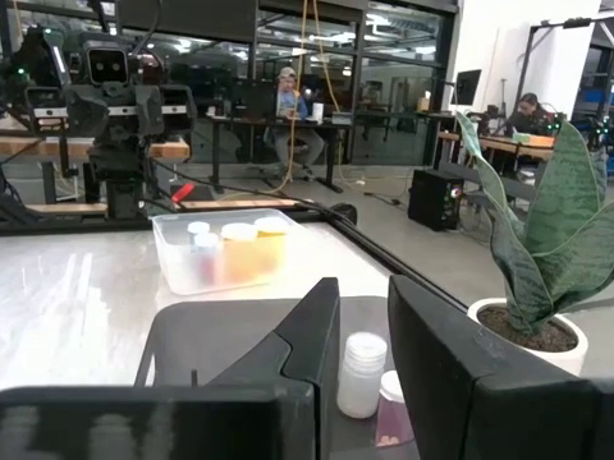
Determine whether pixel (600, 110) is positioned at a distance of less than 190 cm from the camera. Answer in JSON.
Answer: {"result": false}
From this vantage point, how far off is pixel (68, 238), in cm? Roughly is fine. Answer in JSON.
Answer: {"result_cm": 64}
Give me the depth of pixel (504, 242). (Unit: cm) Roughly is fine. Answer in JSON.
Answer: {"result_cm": 30}
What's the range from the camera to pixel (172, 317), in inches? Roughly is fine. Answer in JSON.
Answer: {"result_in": 12}
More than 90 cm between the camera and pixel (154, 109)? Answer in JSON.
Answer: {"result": false}
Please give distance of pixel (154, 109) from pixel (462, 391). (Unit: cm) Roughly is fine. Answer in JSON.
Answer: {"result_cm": 52}
